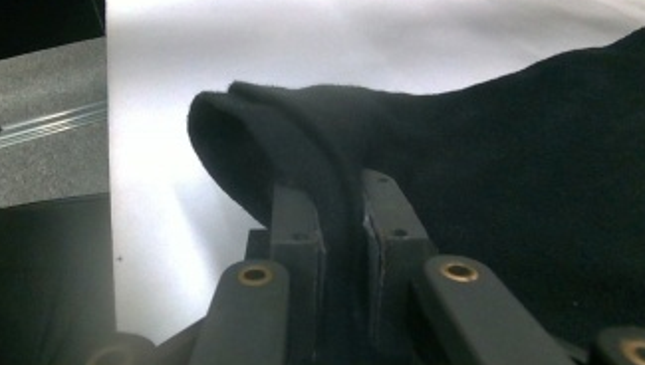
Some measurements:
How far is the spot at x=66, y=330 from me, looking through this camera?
The camera is 26.5cm from the spot at x=66, y=330.
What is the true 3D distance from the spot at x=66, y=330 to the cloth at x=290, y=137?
Somewhere around 24.2cm.
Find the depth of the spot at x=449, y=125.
17.7cm from the camera.
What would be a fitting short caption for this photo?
Gripper pinching a fold of dark fabric
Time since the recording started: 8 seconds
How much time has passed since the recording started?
8 seconds
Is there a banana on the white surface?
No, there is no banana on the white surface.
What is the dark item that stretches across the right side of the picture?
A piece of black fabric
